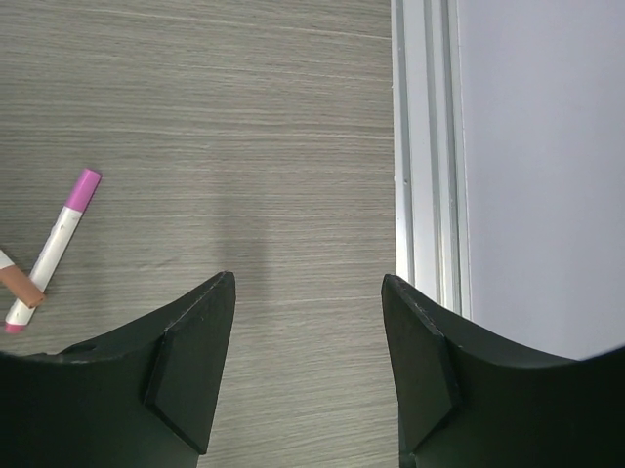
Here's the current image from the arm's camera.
For alignment with the white rail seen at 425,145, is a rightward move of the end effector required?
Yes
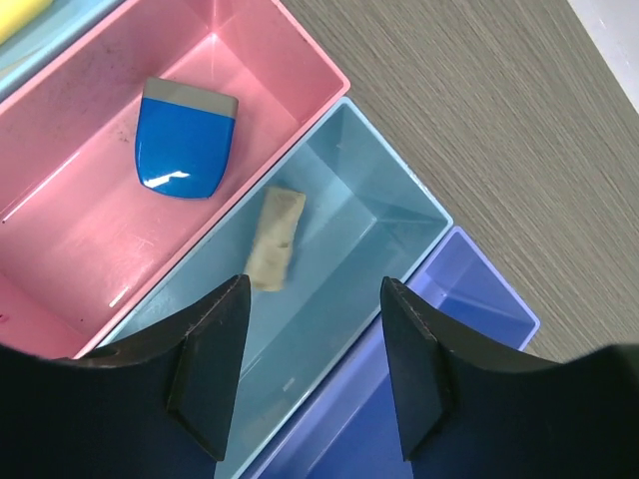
For alignment with the pink bin seen at 270,70, is a rightward move of the end effector required?
No
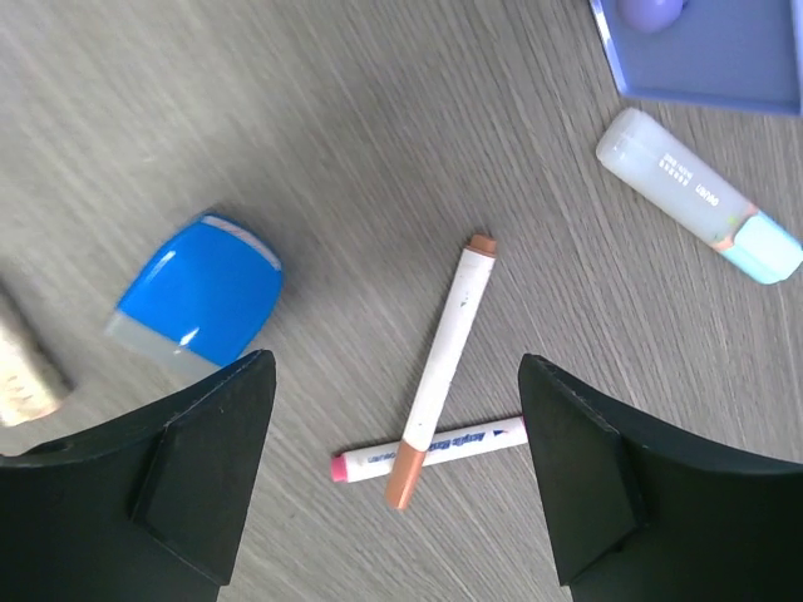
For alignment with the blue eraser, is a rightward move of the end effector required?
No
